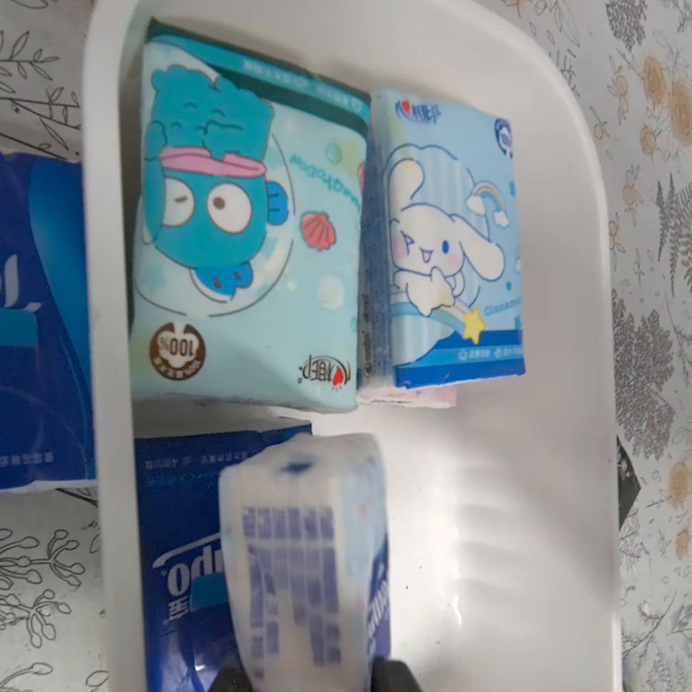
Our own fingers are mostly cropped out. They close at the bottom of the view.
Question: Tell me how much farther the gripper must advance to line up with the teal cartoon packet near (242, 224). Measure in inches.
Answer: approximately 1.8 inches

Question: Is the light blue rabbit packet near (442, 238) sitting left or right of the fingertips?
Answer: right

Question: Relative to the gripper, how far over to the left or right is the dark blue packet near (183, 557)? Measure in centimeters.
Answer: left: 3.1 centimeters

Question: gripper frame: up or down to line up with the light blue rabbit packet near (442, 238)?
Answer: up

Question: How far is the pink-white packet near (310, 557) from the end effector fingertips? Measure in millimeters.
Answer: approximately 34 millimeters

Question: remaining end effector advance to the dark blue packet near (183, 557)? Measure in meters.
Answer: approximately 0.030 meters

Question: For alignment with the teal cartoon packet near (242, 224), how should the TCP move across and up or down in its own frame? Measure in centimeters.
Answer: left: 1.3 centimeters, up: 7.5 centimeters

